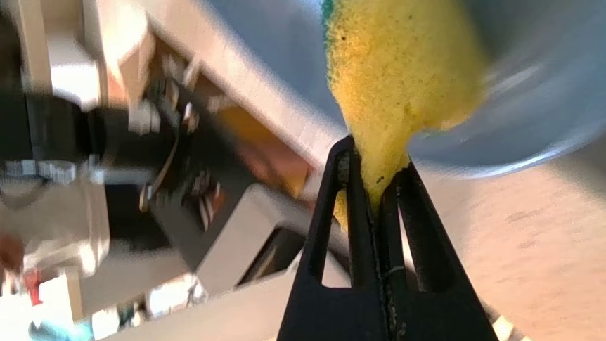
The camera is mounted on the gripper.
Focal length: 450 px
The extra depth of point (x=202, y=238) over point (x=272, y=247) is 2.8 inches.
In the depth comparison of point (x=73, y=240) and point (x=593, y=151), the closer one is point (x=593, y=151).
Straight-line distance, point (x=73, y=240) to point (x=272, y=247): 30.4 inches.
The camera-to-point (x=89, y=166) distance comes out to 18.6 inches.
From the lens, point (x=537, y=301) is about 9.4 inches away.
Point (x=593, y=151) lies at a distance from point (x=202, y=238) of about 15.7 inches.
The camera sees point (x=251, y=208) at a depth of 18.0 inches.
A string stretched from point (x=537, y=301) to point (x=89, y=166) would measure 16.6 inches.
